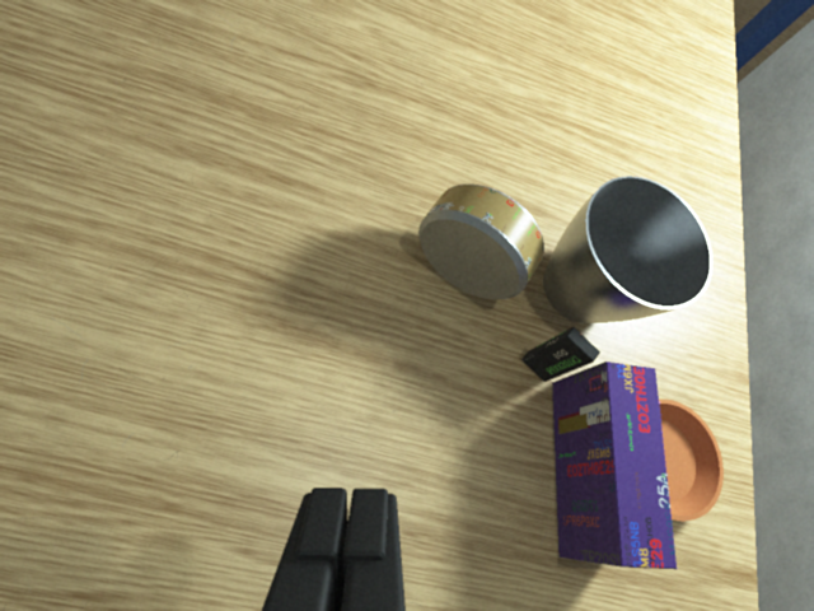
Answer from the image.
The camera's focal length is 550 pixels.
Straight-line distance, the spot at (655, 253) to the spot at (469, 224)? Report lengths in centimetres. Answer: 16.8
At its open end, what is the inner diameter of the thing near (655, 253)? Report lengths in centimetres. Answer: 9.5
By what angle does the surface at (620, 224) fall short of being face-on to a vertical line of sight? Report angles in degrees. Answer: 77
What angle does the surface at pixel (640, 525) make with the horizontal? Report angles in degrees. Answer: 0
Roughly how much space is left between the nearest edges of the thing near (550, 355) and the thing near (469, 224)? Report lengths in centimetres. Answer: 3.8
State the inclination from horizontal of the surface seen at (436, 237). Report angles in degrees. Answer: 90
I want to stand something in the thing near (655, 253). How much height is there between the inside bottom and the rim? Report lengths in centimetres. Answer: 8.2
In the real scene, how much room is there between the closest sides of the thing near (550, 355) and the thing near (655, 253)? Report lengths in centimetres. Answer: 2.8
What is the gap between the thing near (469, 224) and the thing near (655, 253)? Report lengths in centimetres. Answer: 1.6
